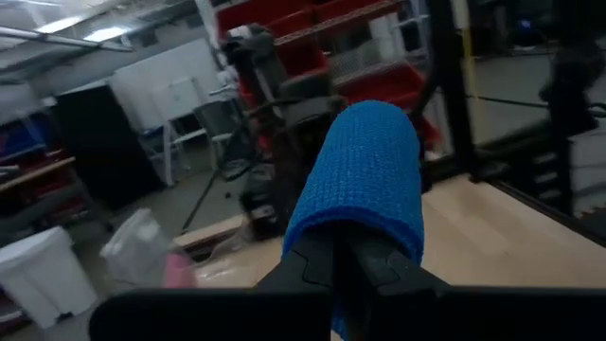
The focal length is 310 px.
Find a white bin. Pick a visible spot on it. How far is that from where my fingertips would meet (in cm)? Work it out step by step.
Where the fingertips would meet: pixel (333, 226), depth ≈ 11.0 cm
White bin: pixel (44, 282), depth ≈ 206.0 cm
Ahead = object depth − fingertip depth = 206.0 − 11.0 = 195.0 cm
Right of the fingertips ≈ -177.6 cm
Down from the fingertips ≈ 72.5 cm
Total distance = √(ahead² + right² + down²) = √(195.0² + (-177.6)² + 72.5²) = 273.5 cm
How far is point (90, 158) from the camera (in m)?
3.791
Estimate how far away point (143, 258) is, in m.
0.539
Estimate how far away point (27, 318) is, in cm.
224.9
